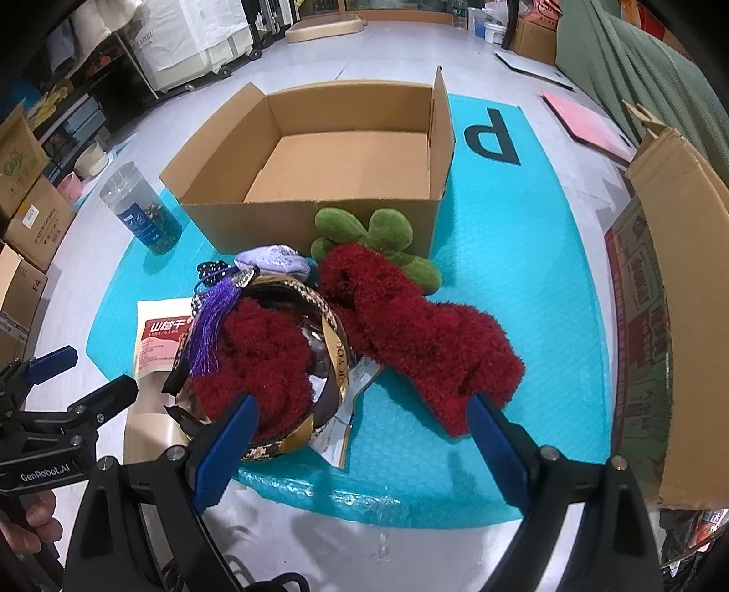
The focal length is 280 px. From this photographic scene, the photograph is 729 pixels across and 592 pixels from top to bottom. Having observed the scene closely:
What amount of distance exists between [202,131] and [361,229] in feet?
0.742

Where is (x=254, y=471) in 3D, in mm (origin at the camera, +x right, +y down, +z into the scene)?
(-92, 133, 203)

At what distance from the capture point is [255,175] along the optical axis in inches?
13.21

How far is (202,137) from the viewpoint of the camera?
0.226m

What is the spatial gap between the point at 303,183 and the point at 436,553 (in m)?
0.418

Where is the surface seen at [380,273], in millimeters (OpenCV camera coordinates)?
(12, -28, 186)

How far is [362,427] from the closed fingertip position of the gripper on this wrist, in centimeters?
10.1

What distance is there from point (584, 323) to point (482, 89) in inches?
22.72

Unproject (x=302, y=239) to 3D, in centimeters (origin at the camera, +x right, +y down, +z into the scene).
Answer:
(-5.3, -7.0, 24.6)

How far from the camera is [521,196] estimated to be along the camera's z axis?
0.293 m

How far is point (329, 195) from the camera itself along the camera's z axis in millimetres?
304

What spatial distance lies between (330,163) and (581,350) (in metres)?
0.366

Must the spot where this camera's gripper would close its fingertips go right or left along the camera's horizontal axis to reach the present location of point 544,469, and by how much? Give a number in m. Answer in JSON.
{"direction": "right", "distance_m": 0.051}

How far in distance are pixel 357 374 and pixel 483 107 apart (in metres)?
0.522

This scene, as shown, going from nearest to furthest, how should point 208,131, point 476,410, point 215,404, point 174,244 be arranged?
point 476,410
point 215,404
point 208,131
point 174,244

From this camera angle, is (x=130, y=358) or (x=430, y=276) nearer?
(x=430, y=276)

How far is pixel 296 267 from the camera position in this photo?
20.9 centimetres

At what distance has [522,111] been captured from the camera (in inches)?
15.05

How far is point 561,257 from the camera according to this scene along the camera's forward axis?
0.839 ft

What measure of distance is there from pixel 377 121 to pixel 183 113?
2.412 feet

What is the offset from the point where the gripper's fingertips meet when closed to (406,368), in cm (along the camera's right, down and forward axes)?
(2.7, -0.4, 4.4)

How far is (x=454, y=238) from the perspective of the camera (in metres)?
0.275

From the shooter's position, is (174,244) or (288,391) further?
(174,244)

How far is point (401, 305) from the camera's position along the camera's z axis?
0.170 meters

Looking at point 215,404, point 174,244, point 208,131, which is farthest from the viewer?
point 174,244

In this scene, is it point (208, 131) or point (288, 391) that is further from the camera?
point (208, 131)

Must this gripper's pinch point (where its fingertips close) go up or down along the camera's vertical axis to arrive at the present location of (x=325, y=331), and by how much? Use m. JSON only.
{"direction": "up", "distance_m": 0.027}
